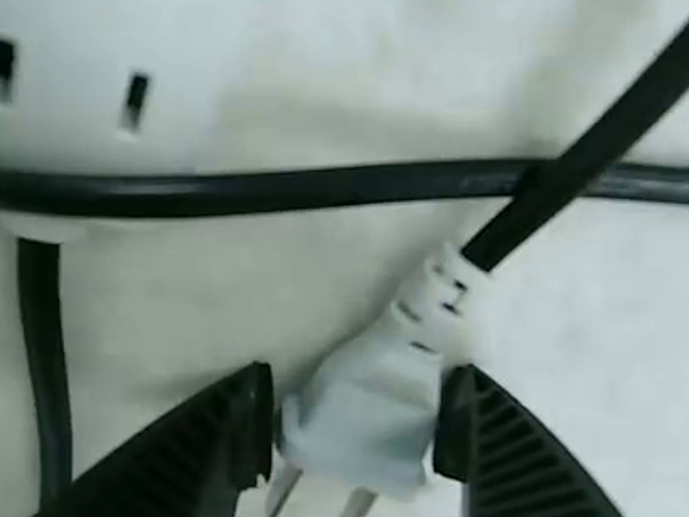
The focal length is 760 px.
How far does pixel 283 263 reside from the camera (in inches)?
4.35

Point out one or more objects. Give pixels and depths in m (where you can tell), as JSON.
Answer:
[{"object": "black cord", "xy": [240, 192]}, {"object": "white outlet block", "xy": [69, 12], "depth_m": 0.068}]

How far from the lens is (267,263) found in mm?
110

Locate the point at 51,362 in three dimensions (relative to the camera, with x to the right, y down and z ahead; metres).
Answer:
(-0.043, 0.015, 0.111)

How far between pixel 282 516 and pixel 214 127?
0.251ft

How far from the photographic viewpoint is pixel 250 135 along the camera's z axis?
100mm

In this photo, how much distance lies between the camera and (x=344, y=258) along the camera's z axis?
0.362 ft

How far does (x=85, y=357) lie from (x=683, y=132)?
0.300 feet

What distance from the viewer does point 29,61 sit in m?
0.071

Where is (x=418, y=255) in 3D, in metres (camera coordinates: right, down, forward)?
(0.011, 0.000, 0.111)

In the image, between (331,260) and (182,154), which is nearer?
(182,154)

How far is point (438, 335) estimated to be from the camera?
114 millimetres

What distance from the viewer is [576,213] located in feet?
0.357

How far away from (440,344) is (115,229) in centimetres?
5.0

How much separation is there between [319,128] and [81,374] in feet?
0.183

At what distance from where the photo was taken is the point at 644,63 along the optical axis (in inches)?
3.86

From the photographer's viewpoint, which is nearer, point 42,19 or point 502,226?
point 42,19
